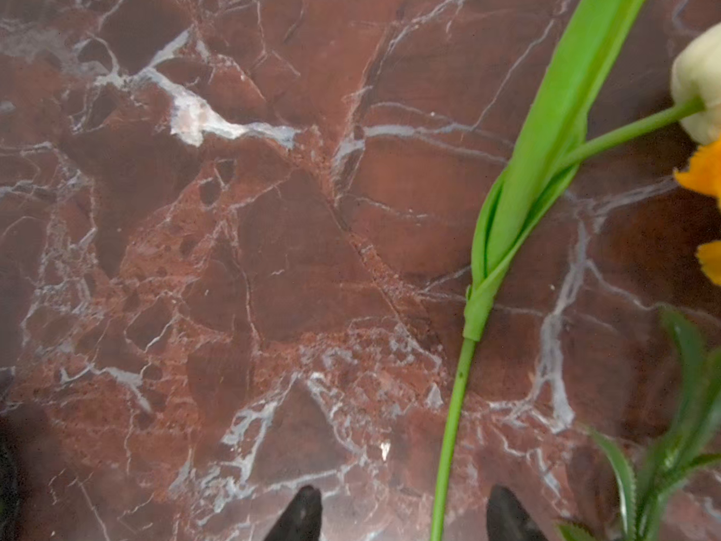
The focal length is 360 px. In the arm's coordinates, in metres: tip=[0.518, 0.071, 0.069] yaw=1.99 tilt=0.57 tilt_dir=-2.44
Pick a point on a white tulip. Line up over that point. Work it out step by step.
White tulip: at (494, 249)
Spot straight below the gripper: (419, 437)
Offset right in the image ≈ 0.029 m
Offset up in the image ≈ 0.068 m
Image right, in the arm's axes = (cos(yaw), sin(yaw)) = (cos(1.99), sin(1.99)) = (-0.407, 0.913)
Image up, in the arm's axes = (-sin(yaw), cos(yaw)) = (-0.913, -0.407)
Move = offset right × image right + offset up × image up = 0.029 × (-0.407, 0.913) + 0.068 × (-0.913, -0.407) = (-0.074, -0.001) m
Goal = tip + move = (0.518, 0.071) + (-0.074, -0.001) = (0.444, 0.070) m
Length of the move = √((-0.074)² + (-0.001)²) = 0.074 m
Lined up to begin with (within 0.02 m)? 0.074 ≥ 0.02, so no
